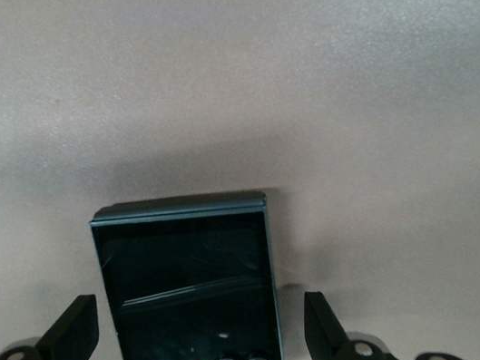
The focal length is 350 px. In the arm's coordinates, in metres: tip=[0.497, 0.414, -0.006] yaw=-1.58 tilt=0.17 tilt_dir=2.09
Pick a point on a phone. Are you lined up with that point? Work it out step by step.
Phone: at (184, 261)
Going straight down, the gripper lands at: (201, 299)
Offset right in the picture: about -0.001 m
Offset up in the picture: about 0.032 m
Picture right, in the arm's axes = (cos(yaw), sin(yaw)) = (cos(-1.58), sin(-1.58)) = (-0.009, -1.000)
Picture up, in the arm's axes = (-sin(yaw), cos(yaw)) = (1.000, -0.009)
Move = offset right * picture right + offset up * picture up = -0.001 * (-0.009, -1.000) + 0.032 * (1.000, -0.009) = (0.032, 0.001) m
Target = tip + move = (0.497, 0.414) + (0.032, 0.001) = (0.529, 0.415) m
Distance to move = sqrt(0.032^2 + 0.001^2) = 0.032 m
Lined up (within 0.02 m)? 0.032 >= 0.02, so no
